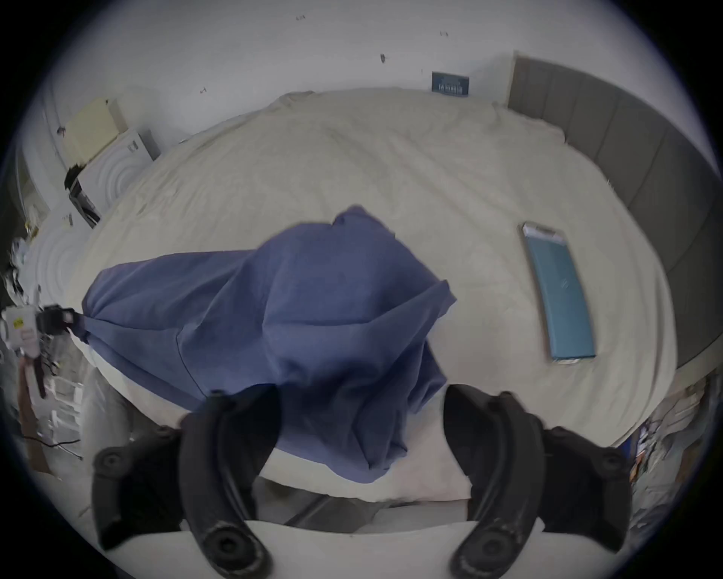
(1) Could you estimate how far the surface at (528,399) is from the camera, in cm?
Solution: 12.4 cm
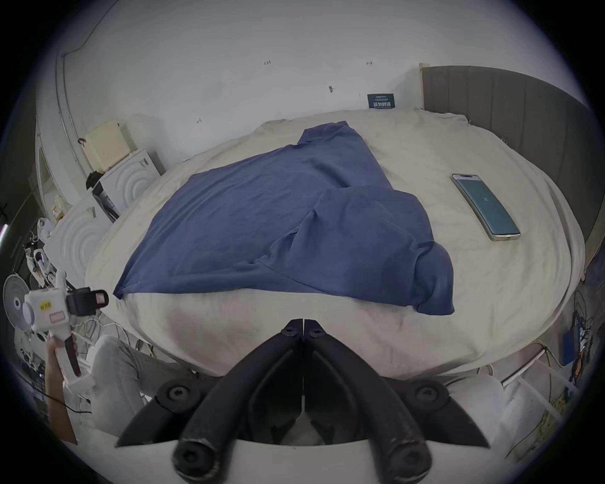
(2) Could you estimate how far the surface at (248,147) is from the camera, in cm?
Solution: 66.7 cm
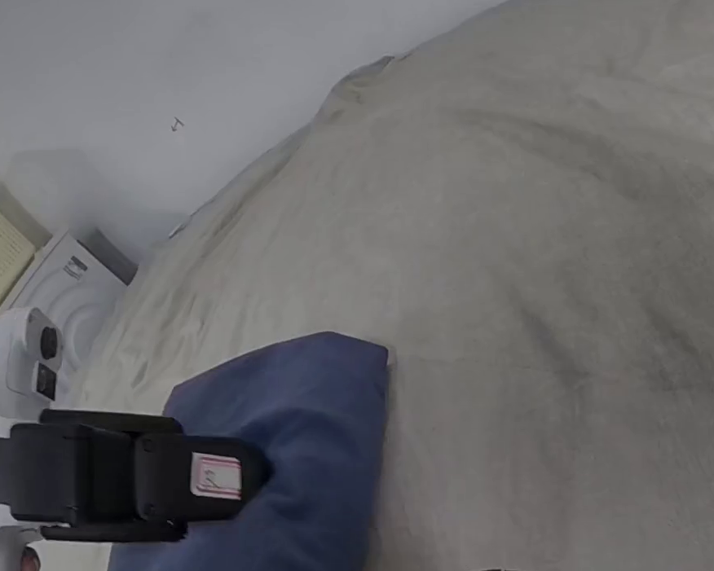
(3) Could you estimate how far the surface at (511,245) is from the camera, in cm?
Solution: 26.7 cm
